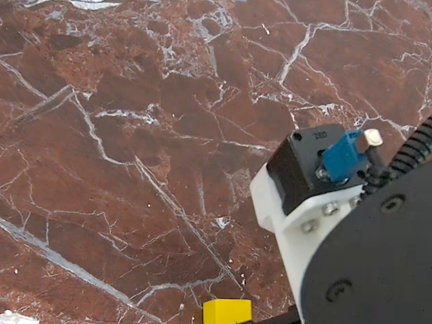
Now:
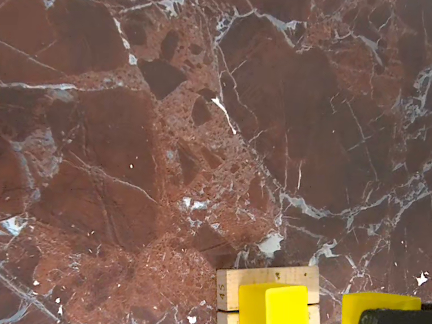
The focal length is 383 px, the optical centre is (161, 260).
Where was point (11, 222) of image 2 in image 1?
[220, 220]
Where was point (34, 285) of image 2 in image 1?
[229, 262]
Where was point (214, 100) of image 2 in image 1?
hidden
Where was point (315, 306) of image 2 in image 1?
hidden
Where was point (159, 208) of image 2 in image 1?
hidden
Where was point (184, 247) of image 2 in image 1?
hidden
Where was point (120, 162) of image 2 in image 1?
hidden
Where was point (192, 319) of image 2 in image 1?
hidden
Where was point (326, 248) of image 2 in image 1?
out of view
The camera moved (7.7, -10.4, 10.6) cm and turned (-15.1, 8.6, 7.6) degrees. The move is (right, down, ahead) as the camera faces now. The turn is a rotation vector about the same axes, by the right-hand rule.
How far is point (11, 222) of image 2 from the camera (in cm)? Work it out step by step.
Same point in image 1: (220, 220)
Lens distortion: small
With the camera's turn undone = (220, 220) rotated by (15.1, -8.6, -7.6) degrees = (151, 109)
Parallax in x = 151 - 11 = 140 px
Pixels from centre = 151 - 161 = -10 px
Depth = (focal length * move right - pixels from centre * move ahead) / parallax = (383 * 7.7 - (-10) * 10.6) / 140 = (2949.1 - (-106)) / 140 = 3055.1 / 140 = 21.8 cm
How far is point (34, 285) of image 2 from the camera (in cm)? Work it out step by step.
Same point in image 1: (229, 262)
Lens distortion: small
With the camera's turn undone = (229, 262) rotated by (15.1, -8.6, -7.6) degrees = (165, 154)
Parallax in x = 165 - 34 = 131 px
Pixels from centre = 165 - 161 = 4 px
Depth = (focal length * move right - pixels from centre * move ahead) / parallax = (383 * 7.7 - 4 * 10.6) / 131 = (2949.1 - 42.4) / 131 = 2906.7 / 131 = 22.2 cm
